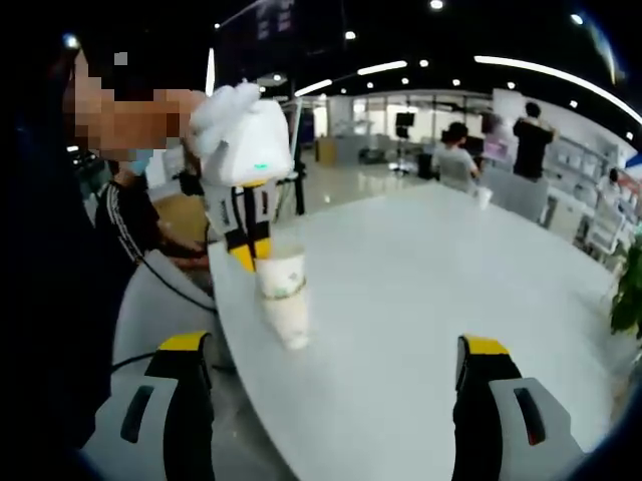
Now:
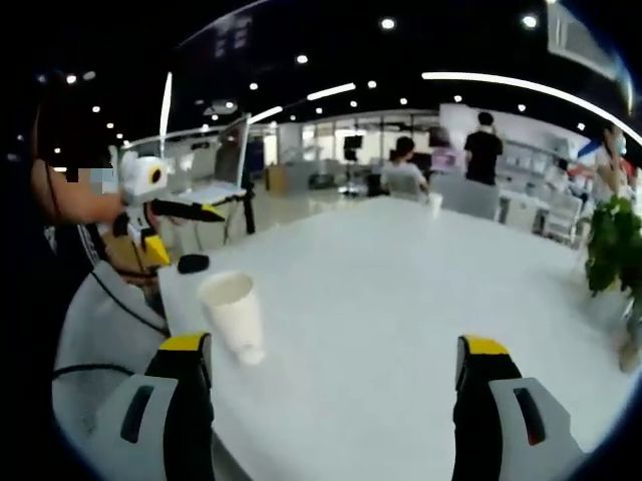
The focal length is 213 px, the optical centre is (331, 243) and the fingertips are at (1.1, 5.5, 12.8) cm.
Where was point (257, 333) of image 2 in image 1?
[303, 318]
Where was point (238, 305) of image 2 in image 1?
[289, 288]
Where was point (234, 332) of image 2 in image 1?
[283, 316]
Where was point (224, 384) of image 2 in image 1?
[269, 365]
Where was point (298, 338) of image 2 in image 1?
[340, 327]
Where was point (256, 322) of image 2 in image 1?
[303, 306]
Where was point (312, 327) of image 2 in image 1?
[354, 317]
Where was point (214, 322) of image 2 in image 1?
[264, 304]
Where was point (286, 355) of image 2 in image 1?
[327, 343]
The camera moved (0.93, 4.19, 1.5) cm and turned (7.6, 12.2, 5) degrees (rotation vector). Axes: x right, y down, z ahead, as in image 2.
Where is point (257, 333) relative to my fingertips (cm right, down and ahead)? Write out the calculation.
Same point in image 1: (303, 318)
Lens distortion: too large to triangulate
Estimated depth ≈ 22.4 cm
Right of the camera ≈ -8.7 cm
Down from the camera ≈ 10.6 cm
From the fingertips = (right, down, depth) - fingertips = (-8.7, 10.6, 22.4) - (1.1, 5.5, 12.8) = (-9.8, 5.1, 9.6) cm
Would closing now pinch that exact spot? no
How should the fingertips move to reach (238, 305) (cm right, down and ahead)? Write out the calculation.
Same point in image 1: (289, 288)
Lens distortion: too large to triangulate
Estimated depth ≈ 19.8 cm
Right of the camera ≈ -9.6 cm
Down from the camera ≈ 6.4 cm
From the fingertips = (right, down, depth) - fingertips = (-9.6, 6.4, 19.8) - (1.1, 5.5, 12.8) = (-10.7, 0.9, 7.0) cm
Would closing now pinch that exact spot? no
